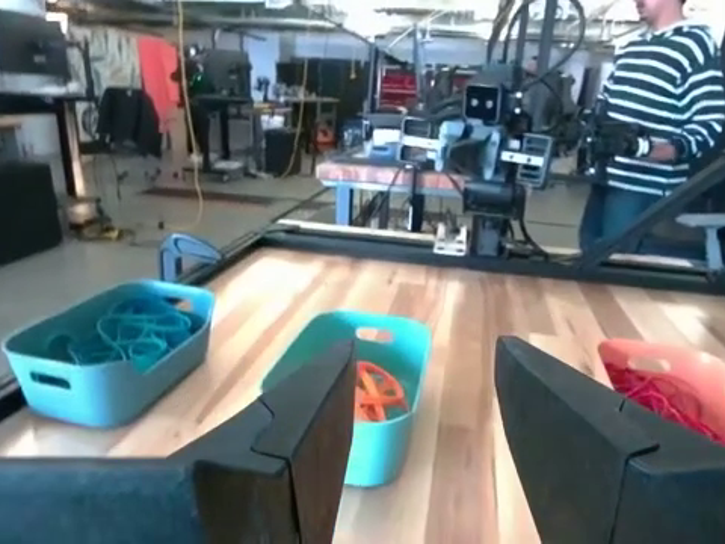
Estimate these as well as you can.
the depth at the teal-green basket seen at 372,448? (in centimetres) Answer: 29.7 cm.
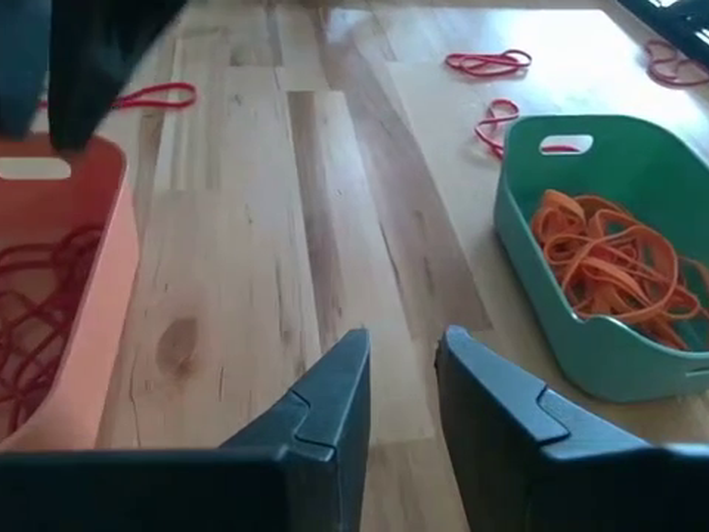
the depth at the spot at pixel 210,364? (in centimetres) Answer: 21.7 cm.
